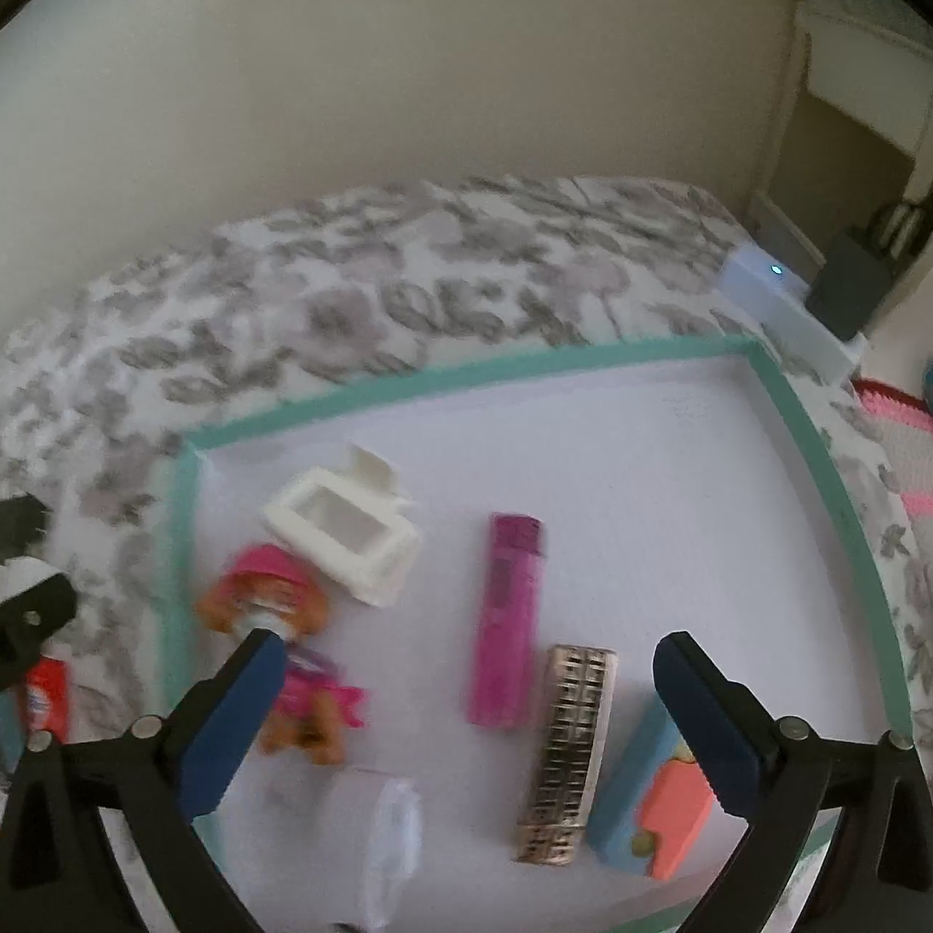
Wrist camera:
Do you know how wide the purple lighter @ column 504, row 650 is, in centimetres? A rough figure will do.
Something like 2 cm.
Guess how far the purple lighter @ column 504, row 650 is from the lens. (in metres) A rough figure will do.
The purple lighter @ column 504, row 650 sits about 0.15 m away.
